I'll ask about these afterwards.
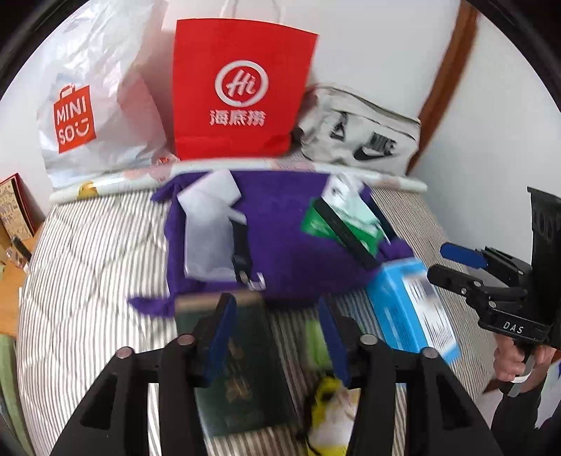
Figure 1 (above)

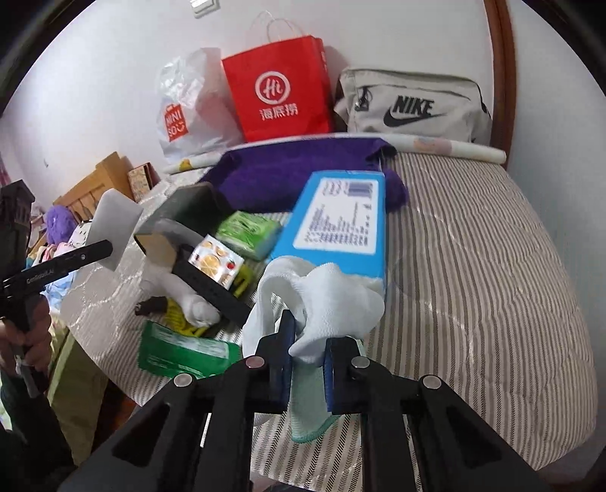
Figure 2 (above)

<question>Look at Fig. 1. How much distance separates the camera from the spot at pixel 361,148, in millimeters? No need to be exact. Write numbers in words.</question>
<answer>four hundred millimetres</answer>
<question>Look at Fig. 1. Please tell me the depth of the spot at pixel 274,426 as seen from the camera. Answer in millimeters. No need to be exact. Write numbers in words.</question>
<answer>one hundred seventeen millimetres</answer>
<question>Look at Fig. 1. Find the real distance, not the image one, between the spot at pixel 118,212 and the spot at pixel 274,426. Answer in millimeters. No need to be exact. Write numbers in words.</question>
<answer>three hundred forty-six millimetres</answer>
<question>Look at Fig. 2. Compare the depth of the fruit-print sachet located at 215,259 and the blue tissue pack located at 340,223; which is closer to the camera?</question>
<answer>the blue tissue pack</answer>
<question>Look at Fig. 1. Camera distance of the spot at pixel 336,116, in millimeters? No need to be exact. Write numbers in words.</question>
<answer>three hundred seventy millimetres</answer>
